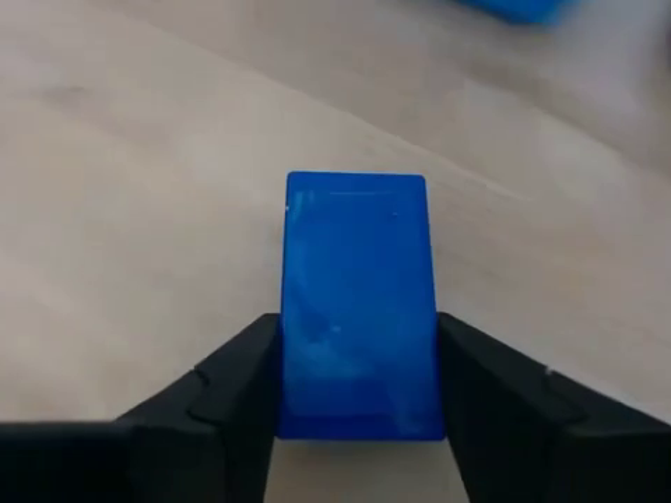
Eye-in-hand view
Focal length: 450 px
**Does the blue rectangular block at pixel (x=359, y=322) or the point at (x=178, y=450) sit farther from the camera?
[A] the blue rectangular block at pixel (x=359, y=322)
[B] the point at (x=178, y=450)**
[A]

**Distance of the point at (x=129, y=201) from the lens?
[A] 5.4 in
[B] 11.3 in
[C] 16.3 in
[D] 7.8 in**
[A]

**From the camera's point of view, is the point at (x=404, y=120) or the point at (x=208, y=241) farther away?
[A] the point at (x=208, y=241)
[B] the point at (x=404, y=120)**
[B]

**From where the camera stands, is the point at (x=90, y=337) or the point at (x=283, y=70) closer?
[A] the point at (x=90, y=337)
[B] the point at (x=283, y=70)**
[A]

